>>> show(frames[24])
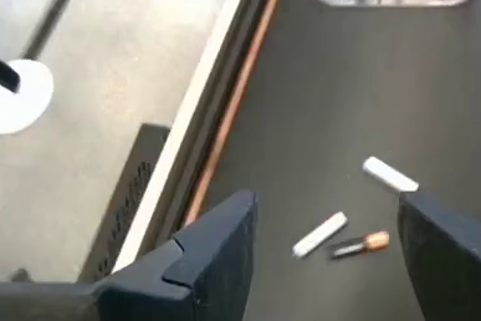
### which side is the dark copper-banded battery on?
right

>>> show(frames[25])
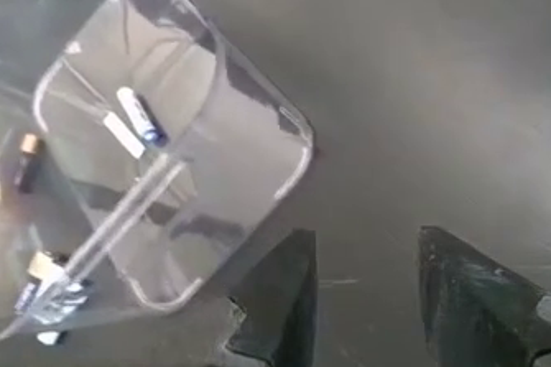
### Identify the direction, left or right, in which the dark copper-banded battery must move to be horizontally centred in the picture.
right

